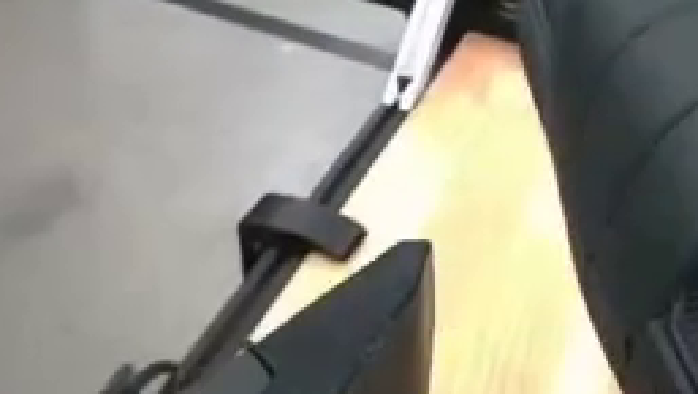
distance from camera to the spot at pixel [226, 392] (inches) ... 2.8
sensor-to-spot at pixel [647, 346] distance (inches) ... 4.9
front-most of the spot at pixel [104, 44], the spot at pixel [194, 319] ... spot at pixel [194, 319]
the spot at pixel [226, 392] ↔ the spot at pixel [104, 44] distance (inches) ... 84.0
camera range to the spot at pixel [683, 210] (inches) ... 4.7
